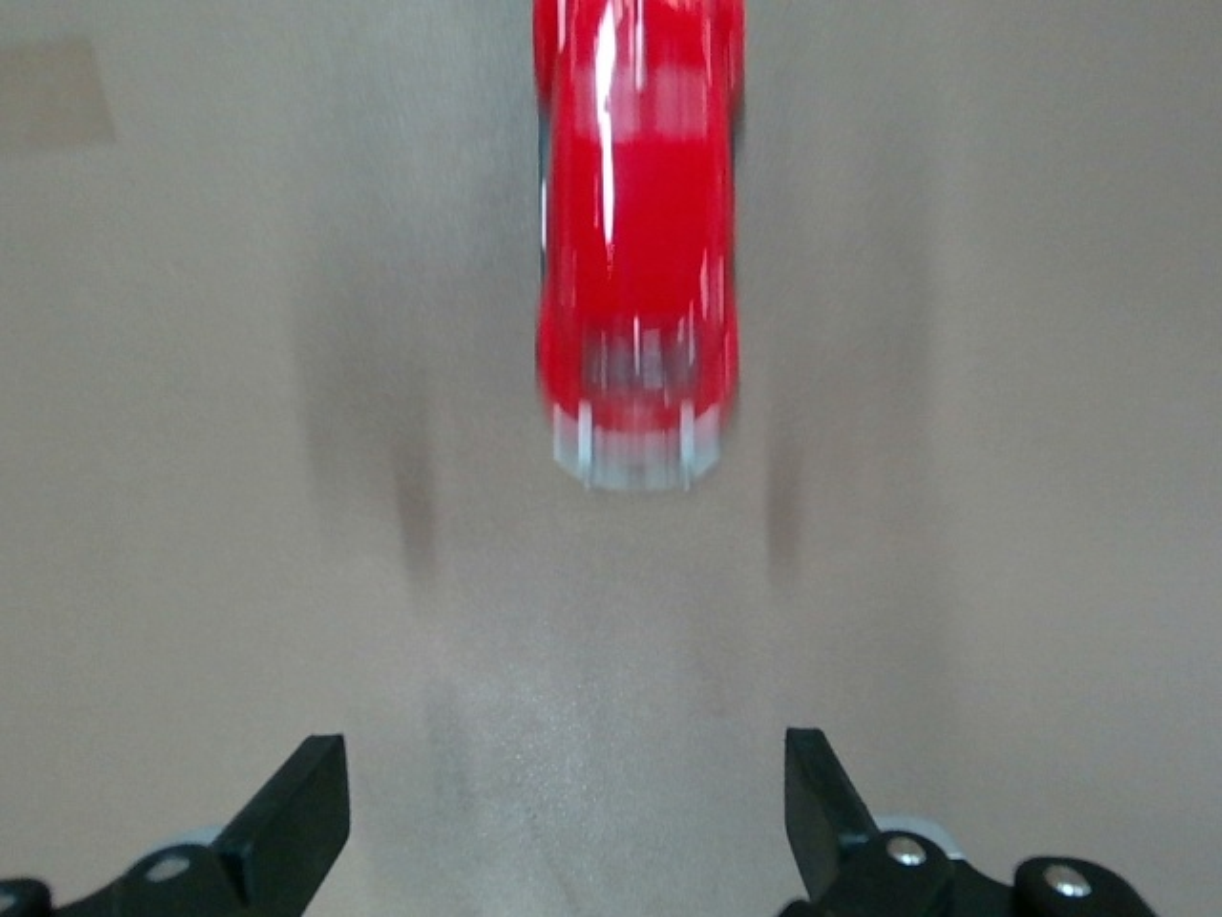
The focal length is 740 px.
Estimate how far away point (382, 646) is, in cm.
19.0
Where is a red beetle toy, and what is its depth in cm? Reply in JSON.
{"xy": [638, 77], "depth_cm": 13.5}
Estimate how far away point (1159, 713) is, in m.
0.20
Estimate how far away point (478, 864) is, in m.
0.20
